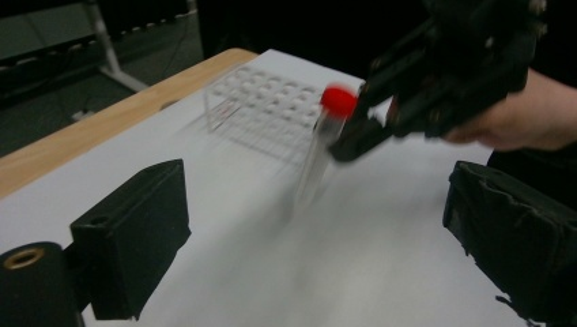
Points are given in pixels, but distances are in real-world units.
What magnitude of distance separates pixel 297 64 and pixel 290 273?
1.396 feet

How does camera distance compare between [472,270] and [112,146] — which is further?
[112,146]

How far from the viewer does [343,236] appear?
305 mm

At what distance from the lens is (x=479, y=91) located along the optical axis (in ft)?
0.562

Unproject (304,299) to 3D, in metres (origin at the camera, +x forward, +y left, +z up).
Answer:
(0.256, -0.014, -0.117)

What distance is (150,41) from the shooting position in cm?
205.4

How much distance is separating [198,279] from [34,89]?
1.848 m

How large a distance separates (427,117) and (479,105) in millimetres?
32

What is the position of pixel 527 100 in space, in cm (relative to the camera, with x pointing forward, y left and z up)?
(20.5, -16.7, 4.5)

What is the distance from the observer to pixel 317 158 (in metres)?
0.210

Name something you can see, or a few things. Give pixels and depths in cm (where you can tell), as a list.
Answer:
- tube (313, 160): 21.2 cm
- clear plastic rack (268, 102)

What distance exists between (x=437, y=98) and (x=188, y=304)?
0.243 meters

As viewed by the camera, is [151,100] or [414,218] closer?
[414,218]

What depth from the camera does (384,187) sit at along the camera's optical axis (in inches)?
14.09

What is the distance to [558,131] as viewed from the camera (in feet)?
0.744

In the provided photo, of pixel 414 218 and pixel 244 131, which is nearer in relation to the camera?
pixel 414 218

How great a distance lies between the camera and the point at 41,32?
52.96 inches

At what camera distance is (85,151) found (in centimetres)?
39.3
